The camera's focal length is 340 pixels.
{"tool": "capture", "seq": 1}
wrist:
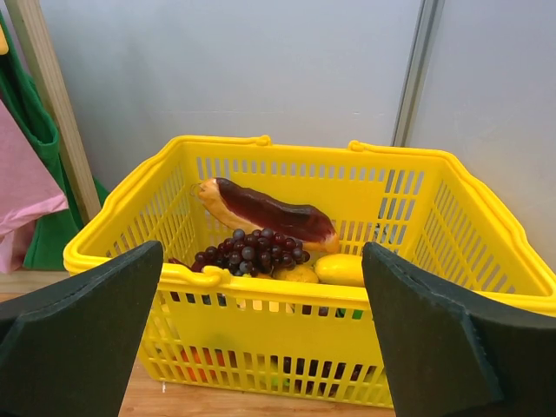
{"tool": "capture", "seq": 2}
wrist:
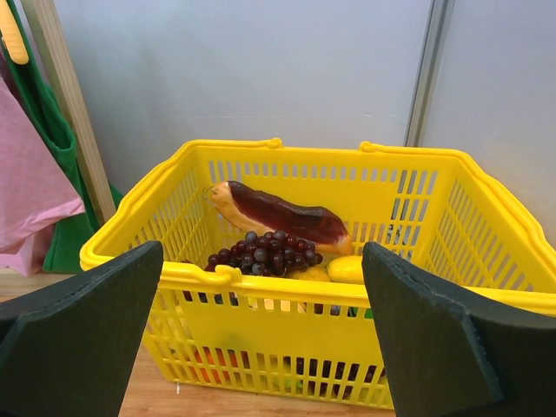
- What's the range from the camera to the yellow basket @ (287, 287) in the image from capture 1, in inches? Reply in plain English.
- The z-distance from the camera to the yellow basket @ (287, 287) in the image from capture 1 is 11.1 inches.
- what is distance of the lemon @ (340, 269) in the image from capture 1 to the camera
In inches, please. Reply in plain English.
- The lemon @ (340, 269) in the image from capture 1 is at a depth of 22.0 inches.
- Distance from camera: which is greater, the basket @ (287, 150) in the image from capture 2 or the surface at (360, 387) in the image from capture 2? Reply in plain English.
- Of the basket @ (287, 150) in the image from capture 2 and the surface at (360, 387) in the image from capture 2, the one farther from the camera is the basket @ (287, 150) in the image from capture 2.
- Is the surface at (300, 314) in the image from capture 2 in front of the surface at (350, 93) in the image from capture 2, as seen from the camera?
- yes
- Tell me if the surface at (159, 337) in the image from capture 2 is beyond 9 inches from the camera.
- yes
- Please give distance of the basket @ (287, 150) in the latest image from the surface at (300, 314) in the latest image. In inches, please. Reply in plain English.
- A string stretched from the basket @ (287, 150) in the latest image to the surface at (300, 314) in the latest image would measure 11.6 inches.
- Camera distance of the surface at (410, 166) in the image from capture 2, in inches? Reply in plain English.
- The camera sees the surface at (410, 166) in the image from capture 2 at a depth of 20.7 inches.
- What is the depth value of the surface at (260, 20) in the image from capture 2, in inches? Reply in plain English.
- The surface at (260, 20) in the image from capture 2 has a depth from the camera of 24.2 inches.
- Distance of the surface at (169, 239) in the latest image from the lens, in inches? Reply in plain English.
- The surface at (169, 239) in the latest image lies at roughly 18.5 inches from the camera.
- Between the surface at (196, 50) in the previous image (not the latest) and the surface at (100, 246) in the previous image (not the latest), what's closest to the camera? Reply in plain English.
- Looking at the surface at (196, 50) in the previous image (not the latest) and the surface at (100, 246) in the previous image (not the latest), what sits nearer the lens is the surface at (100, 246) in the previous image (not the latest).
